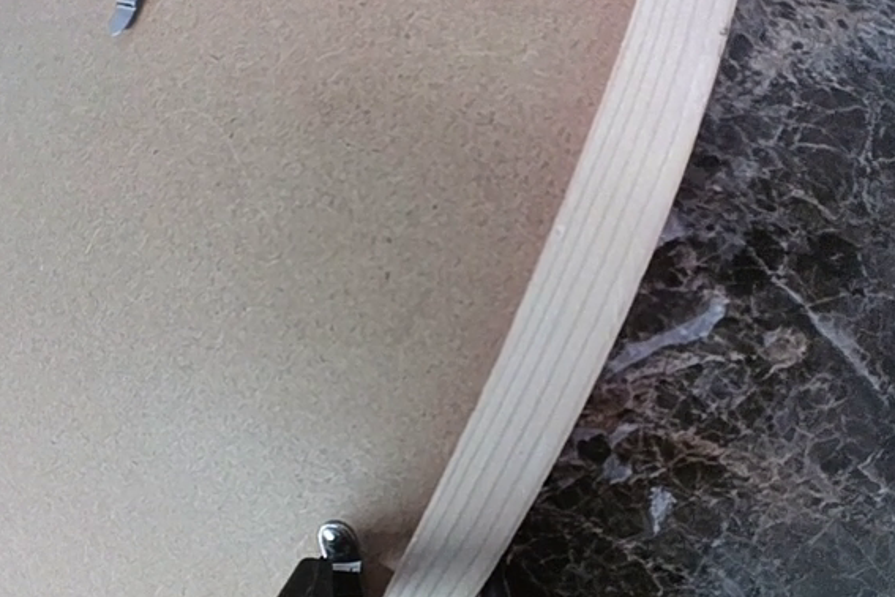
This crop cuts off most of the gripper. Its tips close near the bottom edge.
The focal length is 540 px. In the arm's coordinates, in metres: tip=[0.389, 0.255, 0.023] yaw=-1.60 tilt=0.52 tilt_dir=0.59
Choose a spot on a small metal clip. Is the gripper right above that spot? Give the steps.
Small metal clip: at (128, 5)
Where the gripper would land: (409, 582)
Gap right in the picture ≈ -0.081 m
Gap up in the picture ≈ 0.133 m
Picture right, in the arm's axes = (cos(yaw), sin(yaw)) = (cos(-1.60), sin(-1.60)) = (-0.029, -1.000)
Picture up, in the arm's axes = (-sin(yaw), cos(yaw)) = (1.000, -0.029)
Move = gap right × picture right + gap up × picture up = -0.081 × (-0.029, -1.000) + 0.133 × (1.000, -0.029) = (0.135, 0.077) m
Target = tip + move = (0.389, 0.255) + (0.135, 0.077) = (0.524, 0.332) m
Distance to move = √(0.135² + 0.077²) = 0.155 m
Lined up (within 0.02 m)? 0.155 ≥ 0.02, so no
